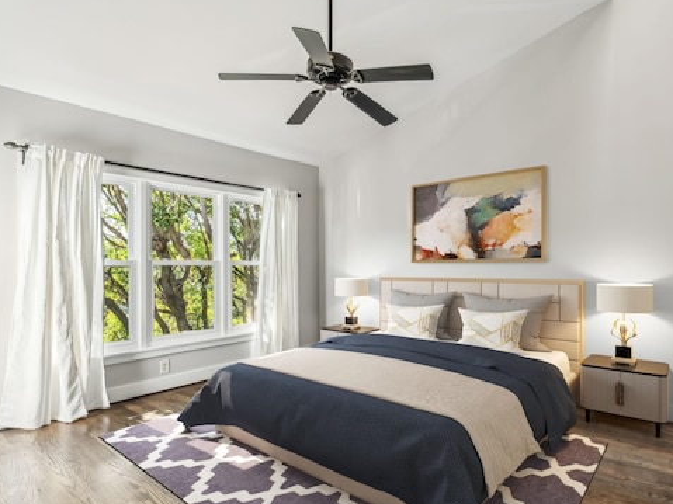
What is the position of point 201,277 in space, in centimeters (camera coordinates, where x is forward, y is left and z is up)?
(456, 142, -28)

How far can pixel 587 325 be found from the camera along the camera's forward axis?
326 cm

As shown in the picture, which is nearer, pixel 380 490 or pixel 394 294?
pixel 380 490

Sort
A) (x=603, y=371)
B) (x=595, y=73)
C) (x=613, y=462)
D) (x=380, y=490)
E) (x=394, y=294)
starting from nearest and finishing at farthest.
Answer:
(x=380, y=490), (x=613, y=462), (x=603, y=371), (x=595, y=73), (x=394, y=294)

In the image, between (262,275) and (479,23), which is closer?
(479,23)

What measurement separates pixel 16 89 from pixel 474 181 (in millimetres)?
3833

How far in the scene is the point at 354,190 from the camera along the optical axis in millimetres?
5116

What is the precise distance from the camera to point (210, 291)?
463 cm

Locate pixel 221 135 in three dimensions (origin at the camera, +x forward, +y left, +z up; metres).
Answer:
(4.48, 1.17, 1.20)

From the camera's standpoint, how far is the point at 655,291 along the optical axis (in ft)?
9.70

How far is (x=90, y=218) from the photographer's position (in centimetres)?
362

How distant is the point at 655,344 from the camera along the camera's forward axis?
2.96 meters

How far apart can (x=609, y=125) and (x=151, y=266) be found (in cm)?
424

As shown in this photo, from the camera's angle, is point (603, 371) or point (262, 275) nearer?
point (603, 371)

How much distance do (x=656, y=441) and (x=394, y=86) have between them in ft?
11.8

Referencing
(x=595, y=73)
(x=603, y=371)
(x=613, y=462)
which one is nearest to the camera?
(x=613, y=462)

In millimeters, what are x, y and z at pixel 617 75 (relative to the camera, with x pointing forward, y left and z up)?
(3198, -2260, 1418)

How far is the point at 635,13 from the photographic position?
3.13 meters

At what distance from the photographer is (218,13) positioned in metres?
2.92

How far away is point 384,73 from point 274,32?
1185 mm

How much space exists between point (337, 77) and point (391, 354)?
1.82 m

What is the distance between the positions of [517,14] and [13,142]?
4.00 meters

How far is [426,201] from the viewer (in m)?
4.37
